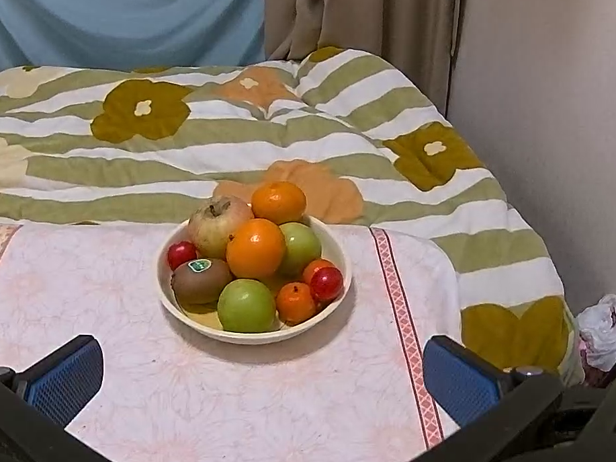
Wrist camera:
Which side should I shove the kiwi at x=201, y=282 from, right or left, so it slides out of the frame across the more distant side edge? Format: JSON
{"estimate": "left"}
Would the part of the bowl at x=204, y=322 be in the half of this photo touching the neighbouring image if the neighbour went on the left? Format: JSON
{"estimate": "yes"}
